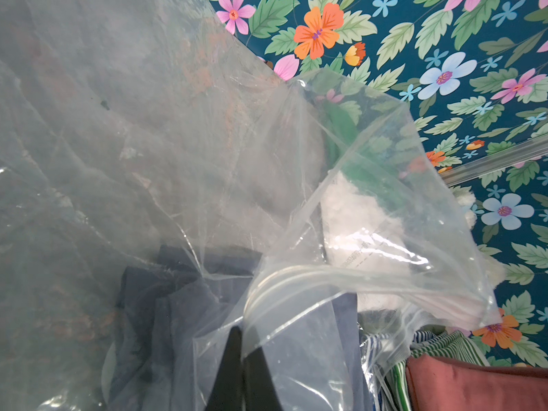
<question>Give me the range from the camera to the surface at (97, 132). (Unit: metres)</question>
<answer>0.160 metres</answer>
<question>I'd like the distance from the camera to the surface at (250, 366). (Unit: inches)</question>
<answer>2.8 inches</answer>
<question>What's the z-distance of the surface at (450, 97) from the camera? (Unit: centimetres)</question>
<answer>51.1 centimetres</answer>
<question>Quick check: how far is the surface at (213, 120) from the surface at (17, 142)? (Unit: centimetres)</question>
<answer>16.5 centimetres</answer>
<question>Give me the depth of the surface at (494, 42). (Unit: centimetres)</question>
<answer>42.1 centimetres</answer>
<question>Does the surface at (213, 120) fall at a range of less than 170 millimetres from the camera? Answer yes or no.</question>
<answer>no</answer>
